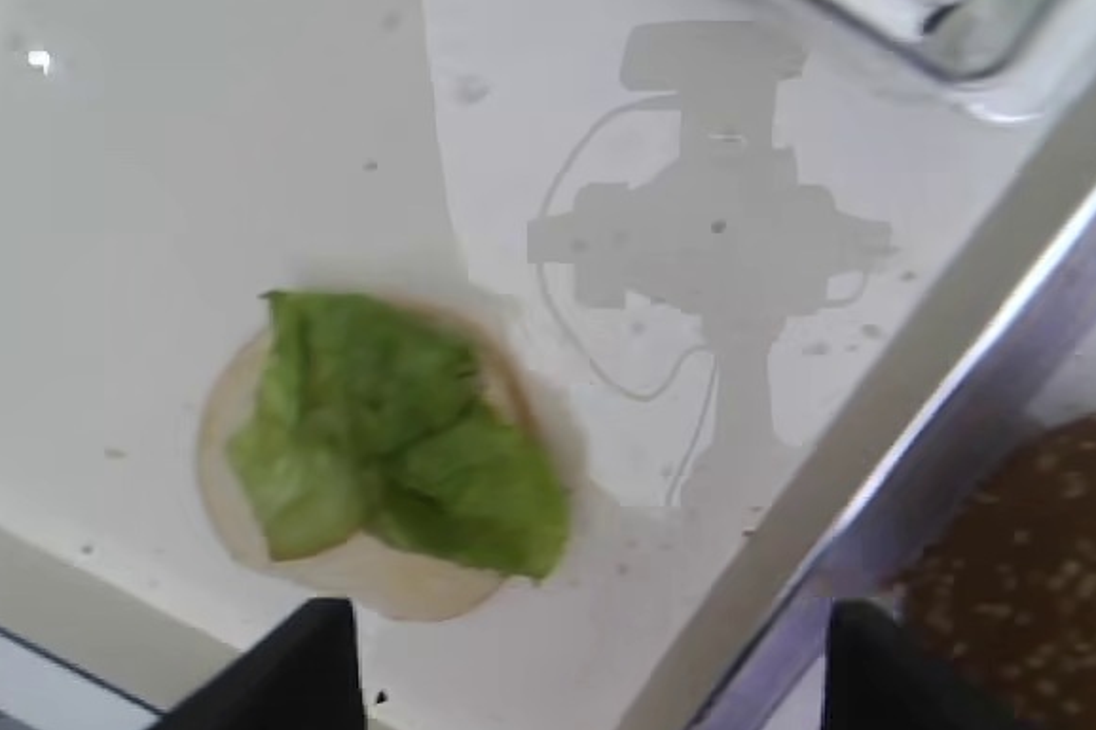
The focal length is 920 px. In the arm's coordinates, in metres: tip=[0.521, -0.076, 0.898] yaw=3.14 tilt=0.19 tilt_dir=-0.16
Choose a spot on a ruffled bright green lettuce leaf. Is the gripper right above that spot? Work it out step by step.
Ruffled bright green lettuce leaf: pixel (393, 435)
Going straight down, the gripper lands at: (679, 385)
Error right in the picture ≈ -0.064 m
Error up in the picture ≈ -0.006 m
Picture right, in the arm's axes = (cos(yaw), sin(yaw)) = (cos(3.14), sin(3.14)) = (-1.000, 0.002)
Picture up, in the arm's axes = (-sin(yaw), cos(yaw)) = (-0.002, -1.000)
Move = error right × picture right + error up × picture up = -0.064 × (-1.000, 0.002) + (-0.006) × (-0.002, -1.000) = (0.064, 0.006) m
Target = tip + move = (0.521, -0.076) + (0.064, 0.006) = (0.585, -0.070) m
Length of the move = √(0.064² + 0.006²) = 0.064 m
Lined up (within 0.02 m)? 0.064 ≥ 0.02, so no
